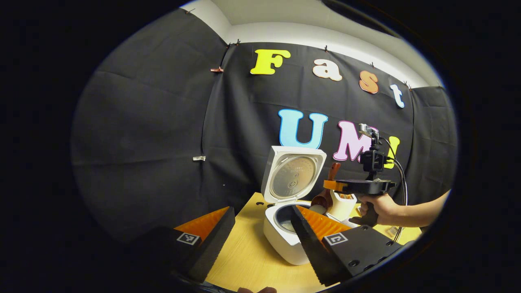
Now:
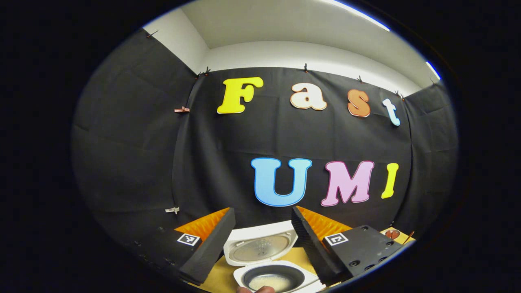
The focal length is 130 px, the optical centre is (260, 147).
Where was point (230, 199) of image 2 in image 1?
[257, 143]
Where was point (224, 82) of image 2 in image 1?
[256, 51]
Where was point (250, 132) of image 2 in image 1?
[279, 90]
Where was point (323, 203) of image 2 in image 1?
[334, 156]
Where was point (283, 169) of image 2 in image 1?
[304, 120]
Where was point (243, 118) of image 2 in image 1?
[273, 78]
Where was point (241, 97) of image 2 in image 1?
[272, 63]
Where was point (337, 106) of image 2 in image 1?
[350, 80]
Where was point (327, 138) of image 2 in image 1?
[340, 102]
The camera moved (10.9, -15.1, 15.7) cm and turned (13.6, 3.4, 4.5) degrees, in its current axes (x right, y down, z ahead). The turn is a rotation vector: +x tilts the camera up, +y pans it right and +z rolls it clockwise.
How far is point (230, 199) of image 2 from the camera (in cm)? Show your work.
Match in image 1: (257, 143)
Lens distortion: too large to triangulate
Estimated depth ≈ 67.5 cm
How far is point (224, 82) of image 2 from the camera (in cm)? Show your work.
Match in image 1: (256, 51)
Lens distortion: too large to triangulate
Estimated depth ≈ 82.2 cm
